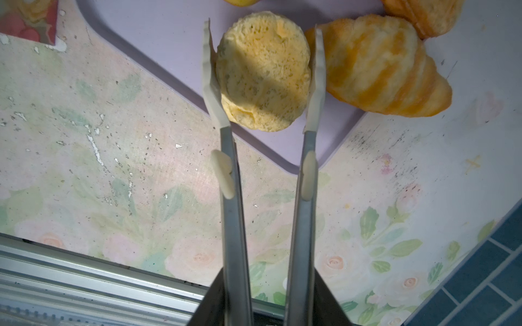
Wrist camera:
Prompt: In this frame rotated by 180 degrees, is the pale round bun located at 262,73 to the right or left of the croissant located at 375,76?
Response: right

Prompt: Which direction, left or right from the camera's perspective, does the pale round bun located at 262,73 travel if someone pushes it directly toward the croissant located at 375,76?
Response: right

